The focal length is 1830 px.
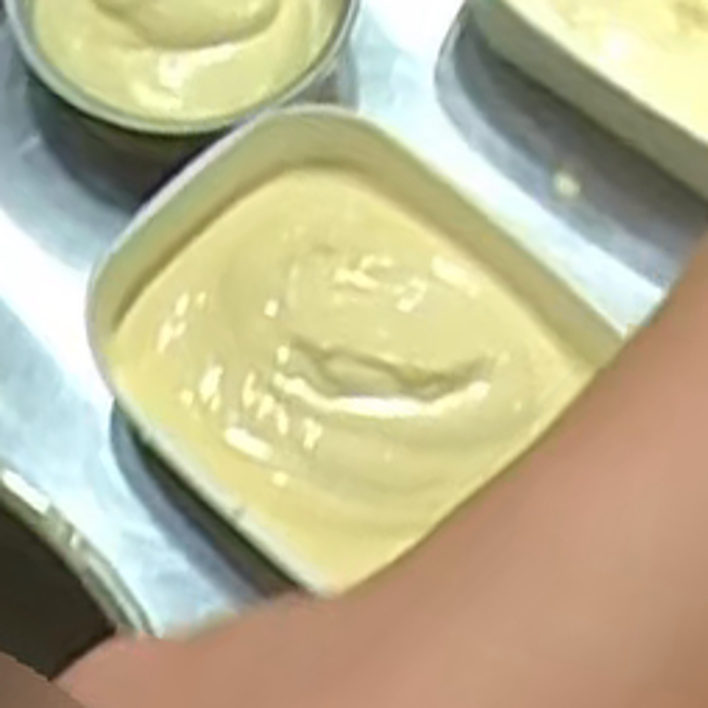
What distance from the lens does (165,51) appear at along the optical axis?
588 millimetres

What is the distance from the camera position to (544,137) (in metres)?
0.617

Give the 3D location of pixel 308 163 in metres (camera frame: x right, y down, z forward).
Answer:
(-0.014, -0.059, 0.566)

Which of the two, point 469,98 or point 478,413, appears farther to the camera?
point 469,98

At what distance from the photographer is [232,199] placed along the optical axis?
564 mm

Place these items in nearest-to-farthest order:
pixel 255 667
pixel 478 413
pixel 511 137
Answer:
pixel 255 667, pixel 478 413, pixel 511 137

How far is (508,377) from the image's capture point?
1.788ft

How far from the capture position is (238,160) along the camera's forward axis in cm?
56.4

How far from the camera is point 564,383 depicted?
21.32 inches

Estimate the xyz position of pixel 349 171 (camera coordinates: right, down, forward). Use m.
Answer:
(-0.001, -0.056, 0.562)

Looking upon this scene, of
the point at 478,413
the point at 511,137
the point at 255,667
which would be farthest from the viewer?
the point at 511,137

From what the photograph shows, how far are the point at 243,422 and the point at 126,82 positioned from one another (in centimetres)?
12.3

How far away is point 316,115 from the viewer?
55.6 centimetres

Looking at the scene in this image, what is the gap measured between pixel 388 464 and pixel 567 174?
0.138 metres

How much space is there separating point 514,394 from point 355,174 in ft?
0.276

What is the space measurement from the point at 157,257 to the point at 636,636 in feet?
1.175

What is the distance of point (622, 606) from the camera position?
220 mm

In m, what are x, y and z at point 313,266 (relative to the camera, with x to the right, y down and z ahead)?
(-0.012, -0.026, 0.547)

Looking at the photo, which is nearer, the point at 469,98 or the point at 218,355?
the point at 218,355

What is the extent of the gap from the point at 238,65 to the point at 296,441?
0.137 meters

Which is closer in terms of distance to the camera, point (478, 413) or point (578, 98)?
point (478, 413)

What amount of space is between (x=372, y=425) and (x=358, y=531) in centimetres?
3.1

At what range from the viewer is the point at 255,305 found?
0.541 metres
